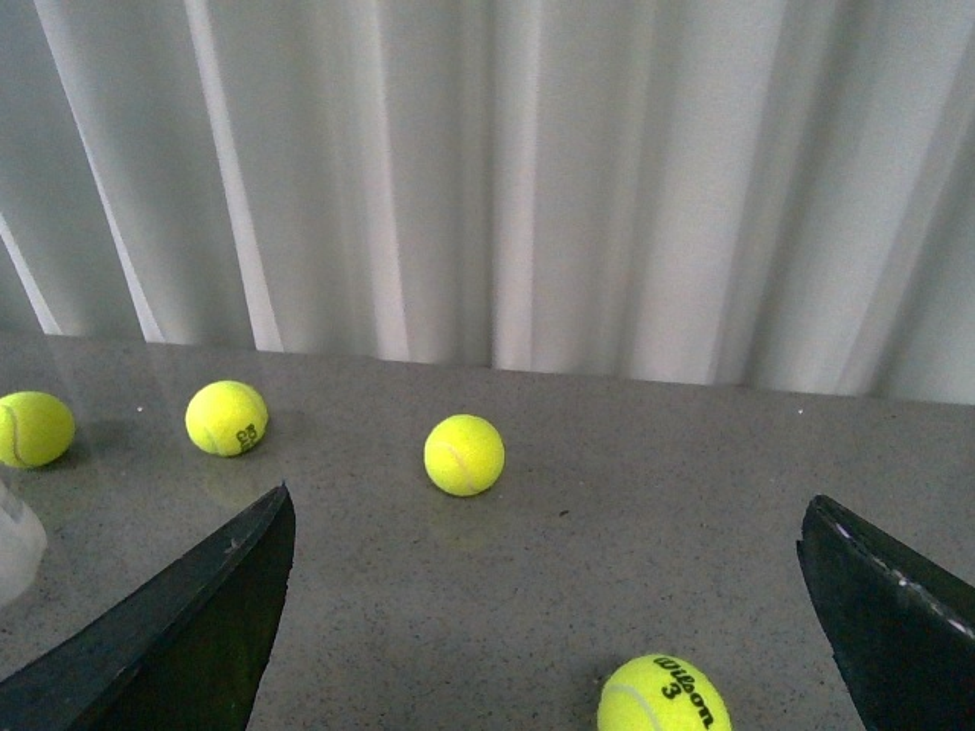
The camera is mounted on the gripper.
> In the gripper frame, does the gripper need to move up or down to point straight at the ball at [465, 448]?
down
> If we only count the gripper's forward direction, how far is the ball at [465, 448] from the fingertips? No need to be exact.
13 in
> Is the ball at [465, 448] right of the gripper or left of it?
left
